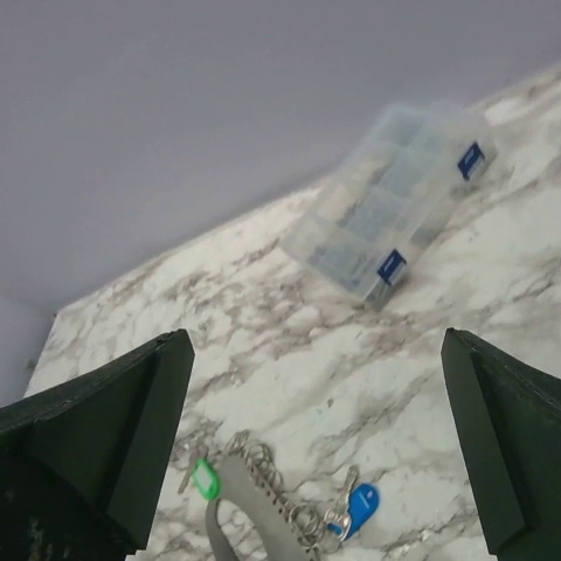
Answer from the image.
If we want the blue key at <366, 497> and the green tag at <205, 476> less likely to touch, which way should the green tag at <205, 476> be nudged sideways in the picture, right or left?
left
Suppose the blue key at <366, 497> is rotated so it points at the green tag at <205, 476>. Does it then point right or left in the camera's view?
left
